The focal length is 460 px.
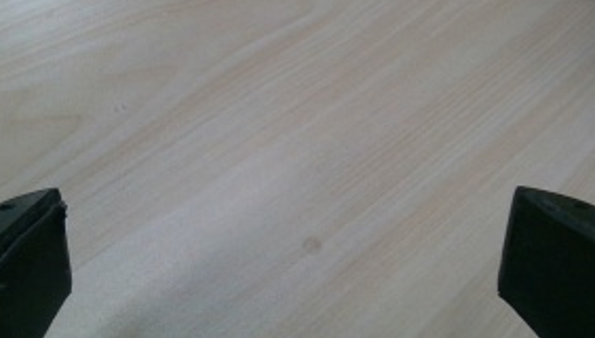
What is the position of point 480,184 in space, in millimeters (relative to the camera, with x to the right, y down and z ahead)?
(68, 6, 184)

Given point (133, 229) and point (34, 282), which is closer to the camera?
point (34, 282)

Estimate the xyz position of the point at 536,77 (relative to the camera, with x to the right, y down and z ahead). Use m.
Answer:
(0.107, -0.041, 0.221)

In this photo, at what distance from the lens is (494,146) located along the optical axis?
19.5 cm

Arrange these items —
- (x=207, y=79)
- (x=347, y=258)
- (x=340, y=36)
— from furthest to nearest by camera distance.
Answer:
(x=340, y=36)
(x=207, y=79)
(x=347, y=258)

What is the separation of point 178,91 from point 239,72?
2.6cm

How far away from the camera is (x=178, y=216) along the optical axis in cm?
14.8

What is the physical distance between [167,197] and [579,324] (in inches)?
4.51

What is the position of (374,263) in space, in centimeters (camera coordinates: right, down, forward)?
(2.5, 3.2, 15.8)

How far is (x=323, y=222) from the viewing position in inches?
6.31

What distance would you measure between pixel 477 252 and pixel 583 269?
93 millimetres

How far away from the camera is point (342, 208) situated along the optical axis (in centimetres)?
16.5

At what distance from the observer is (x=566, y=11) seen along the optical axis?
0.823 ft

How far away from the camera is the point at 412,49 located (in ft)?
0.695

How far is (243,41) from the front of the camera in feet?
0.627

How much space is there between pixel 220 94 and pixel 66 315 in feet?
0.313

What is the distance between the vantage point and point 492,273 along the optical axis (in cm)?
16.7

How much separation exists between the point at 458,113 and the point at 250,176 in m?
0.095

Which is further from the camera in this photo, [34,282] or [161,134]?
[161,134]

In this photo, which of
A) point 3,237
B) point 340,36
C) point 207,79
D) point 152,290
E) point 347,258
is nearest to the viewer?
point 3,237

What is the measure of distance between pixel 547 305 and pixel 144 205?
0.113 meters

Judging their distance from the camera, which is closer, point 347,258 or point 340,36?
point 347,258

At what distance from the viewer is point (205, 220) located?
0.492 ft
